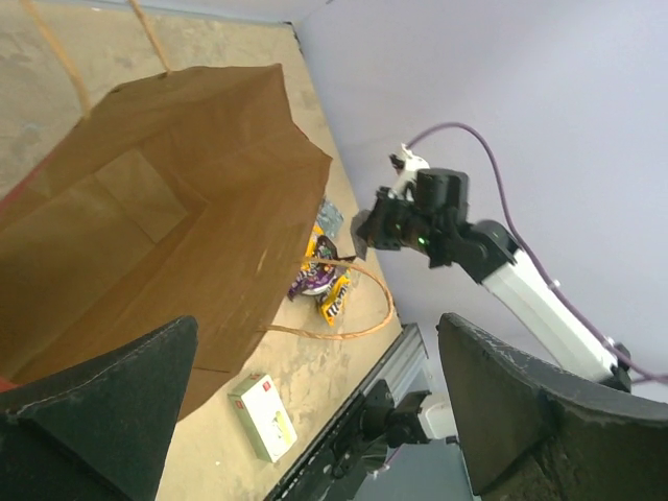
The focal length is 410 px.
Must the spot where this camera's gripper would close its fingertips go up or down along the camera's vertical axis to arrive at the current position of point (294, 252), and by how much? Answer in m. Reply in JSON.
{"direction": "up", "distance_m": 0.027}

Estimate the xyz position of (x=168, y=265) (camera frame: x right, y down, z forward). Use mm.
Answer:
(-195, 13, 462)

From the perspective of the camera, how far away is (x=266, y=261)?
373 mm

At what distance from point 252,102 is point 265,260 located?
0.490 feet

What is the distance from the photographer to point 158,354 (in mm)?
115

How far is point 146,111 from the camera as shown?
1.136ft

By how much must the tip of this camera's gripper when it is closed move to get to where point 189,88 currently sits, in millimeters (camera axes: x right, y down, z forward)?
(-115, -161, 182)

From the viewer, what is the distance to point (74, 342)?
407 millimetres

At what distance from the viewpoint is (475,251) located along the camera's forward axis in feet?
1.678

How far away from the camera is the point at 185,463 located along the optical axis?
501 mm

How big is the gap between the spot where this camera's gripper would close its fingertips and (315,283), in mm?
519

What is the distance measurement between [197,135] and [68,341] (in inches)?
9.99

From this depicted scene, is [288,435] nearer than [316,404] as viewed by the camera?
Yes

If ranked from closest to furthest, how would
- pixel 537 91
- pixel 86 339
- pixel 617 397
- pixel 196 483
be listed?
pixel 617 397
pixel 86 339
pixel 196 483
pixel 537 91

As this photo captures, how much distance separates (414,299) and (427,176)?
19.30 inches

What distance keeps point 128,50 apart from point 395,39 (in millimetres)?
482

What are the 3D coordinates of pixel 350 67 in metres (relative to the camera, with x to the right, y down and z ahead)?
(0.023, -0.391, 0.847)

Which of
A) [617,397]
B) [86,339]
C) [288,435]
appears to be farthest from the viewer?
[288,435]

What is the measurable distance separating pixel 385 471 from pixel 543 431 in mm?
835

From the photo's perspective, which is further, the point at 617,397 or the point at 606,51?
the point at 606,51

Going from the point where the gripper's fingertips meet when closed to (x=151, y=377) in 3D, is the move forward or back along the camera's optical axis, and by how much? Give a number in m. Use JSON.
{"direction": "back", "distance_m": 0.038}

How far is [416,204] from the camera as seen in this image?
1.837ft

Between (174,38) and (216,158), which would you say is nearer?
(216,158)

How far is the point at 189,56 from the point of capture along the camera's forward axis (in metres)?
0.617

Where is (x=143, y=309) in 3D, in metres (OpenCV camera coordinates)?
(-0.202, 0.057, 0.416)

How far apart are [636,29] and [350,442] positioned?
0.800 metres

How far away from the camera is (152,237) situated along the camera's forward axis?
519 millimetres
